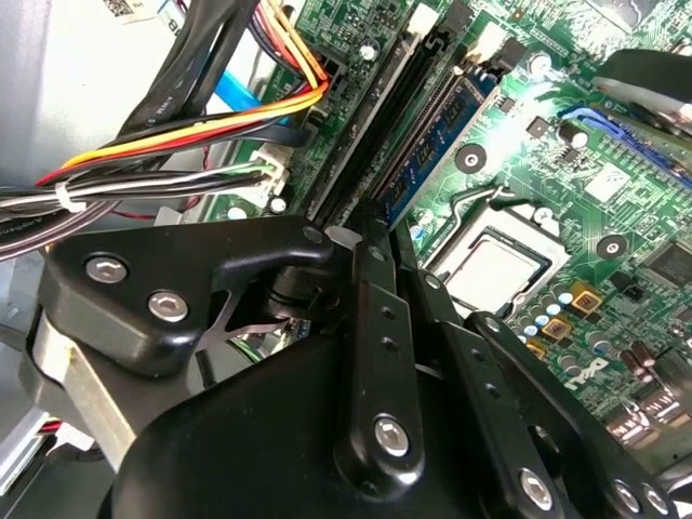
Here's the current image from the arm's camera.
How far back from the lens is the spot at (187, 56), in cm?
~10.1 cm
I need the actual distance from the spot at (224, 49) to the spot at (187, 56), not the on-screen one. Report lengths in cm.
~0.9 cm
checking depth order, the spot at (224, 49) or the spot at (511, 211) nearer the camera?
the spot at (224, 49)
